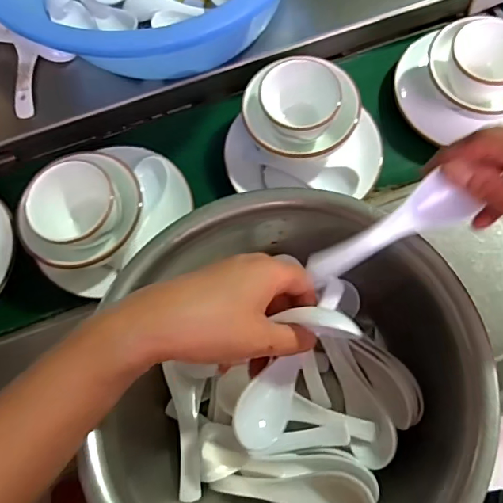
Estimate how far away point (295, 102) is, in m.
0.440
